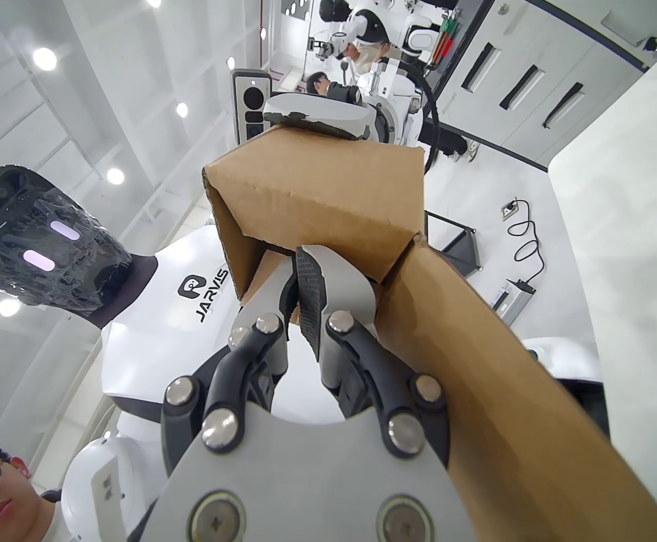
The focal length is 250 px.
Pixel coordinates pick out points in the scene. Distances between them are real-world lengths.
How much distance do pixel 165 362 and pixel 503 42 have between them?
0.988m

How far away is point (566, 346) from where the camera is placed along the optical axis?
2.113 feet

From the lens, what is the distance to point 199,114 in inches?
177.99

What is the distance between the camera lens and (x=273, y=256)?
0.485ft

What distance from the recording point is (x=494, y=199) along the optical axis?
171.1 cm

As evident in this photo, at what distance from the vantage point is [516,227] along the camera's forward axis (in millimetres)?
1429

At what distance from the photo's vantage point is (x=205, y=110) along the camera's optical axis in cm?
457.7

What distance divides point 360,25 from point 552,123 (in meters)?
1.725

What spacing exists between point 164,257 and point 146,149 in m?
4.788

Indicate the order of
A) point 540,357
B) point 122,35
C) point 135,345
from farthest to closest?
point 122,35 → point 540,357 → point 135,345

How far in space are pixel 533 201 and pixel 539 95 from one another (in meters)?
0.942

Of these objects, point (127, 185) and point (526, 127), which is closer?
point (526, 127)

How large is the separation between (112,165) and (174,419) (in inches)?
195.09

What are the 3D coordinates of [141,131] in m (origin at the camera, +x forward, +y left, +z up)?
(3.761, 2.847, 2.128)

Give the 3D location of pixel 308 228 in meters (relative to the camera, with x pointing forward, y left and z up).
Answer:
(0.108, 0.006, 0.016)

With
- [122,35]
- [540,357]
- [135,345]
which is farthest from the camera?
[122,35]

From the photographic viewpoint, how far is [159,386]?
0.916 feet

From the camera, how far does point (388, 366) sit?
0.235ft

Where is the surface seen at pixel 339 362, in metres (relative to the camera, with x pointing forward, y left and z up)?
(0.081, -0.005, -0.031)

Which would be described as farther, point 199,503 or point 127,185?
point 127,185

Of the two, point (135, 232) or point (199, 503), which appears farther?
point (135, 232)

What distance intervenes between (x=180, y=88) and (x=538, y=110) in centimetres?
520.4

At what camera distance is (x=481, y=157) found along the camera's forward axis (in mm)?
2060
